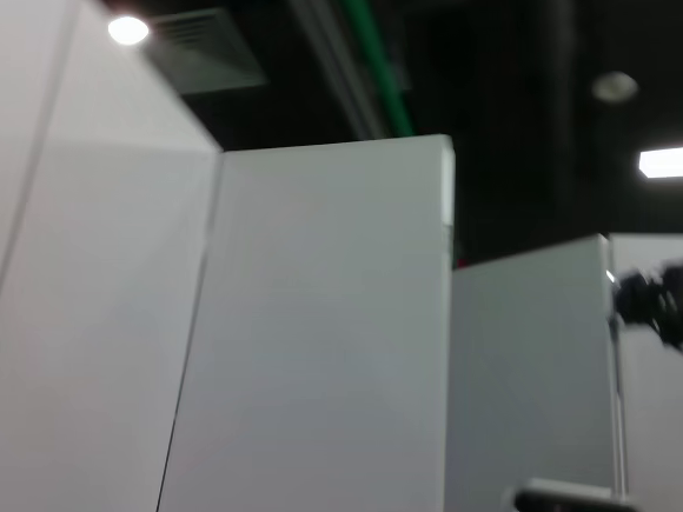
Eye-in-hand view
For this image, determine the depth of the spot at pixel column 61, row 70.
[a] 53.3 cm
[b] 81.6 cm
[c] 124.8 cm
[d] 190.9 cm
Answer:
b
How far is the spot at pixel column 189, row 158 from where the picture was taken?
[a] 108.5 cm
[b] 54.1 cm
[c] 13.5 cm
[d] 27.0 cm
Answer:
a
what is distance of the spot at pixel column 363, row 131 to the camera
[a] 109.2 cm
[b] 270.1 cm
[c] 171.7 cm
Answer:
b
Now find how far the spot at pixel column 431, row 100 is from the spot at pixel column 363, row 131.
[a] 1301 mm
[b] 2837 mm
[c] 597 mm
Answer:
c
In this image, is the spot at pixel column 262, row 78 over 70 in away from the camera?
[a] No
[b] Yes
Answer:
b
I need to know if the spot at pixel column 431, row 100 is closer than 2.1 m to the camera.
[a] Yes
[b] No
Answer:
b
